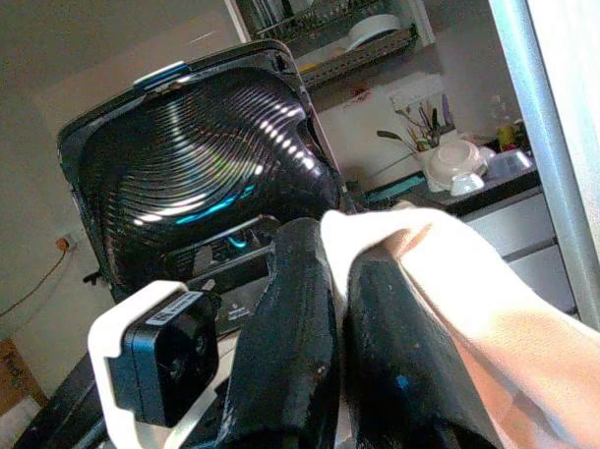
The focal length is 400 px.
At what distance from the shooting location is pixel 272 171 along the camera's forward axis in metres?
0.679

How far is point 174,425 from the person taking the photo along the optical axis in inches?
5.13

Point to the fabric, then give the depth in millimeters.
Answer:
(427, 270), 88 millimeters

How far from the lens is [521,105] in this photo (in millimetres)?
299

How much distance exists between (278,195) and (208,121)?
0.178 meters

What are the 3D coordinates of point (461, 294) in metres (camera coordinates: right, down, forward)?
(0.035, 0.015, 0.087)

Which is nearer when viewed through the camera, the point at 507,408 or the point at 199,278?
the point at 507,408

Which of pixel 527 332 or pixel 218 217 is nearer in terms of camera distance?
pixel 527 332

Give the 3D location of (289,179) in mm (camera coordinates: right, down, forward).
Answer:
(-18, -77, 677)

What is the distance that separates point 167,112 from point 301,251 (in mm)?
676

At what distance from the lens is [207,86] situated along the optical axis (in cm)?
68.3

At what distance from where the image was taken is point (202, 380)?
0.493 feet

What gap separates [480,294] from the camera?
3.42 inches

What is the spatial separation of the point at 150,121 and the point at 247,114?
0.169 meters

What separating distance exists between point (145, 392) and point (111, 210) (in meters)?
0.651

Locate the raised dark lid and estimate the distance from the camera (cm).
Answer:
[202, 152], 68.6 cm

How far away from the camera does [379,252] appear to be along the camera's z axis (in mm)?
81

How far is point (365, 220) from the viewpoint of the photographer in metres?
0.090

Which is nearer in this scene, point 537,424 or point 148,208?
point 537,424
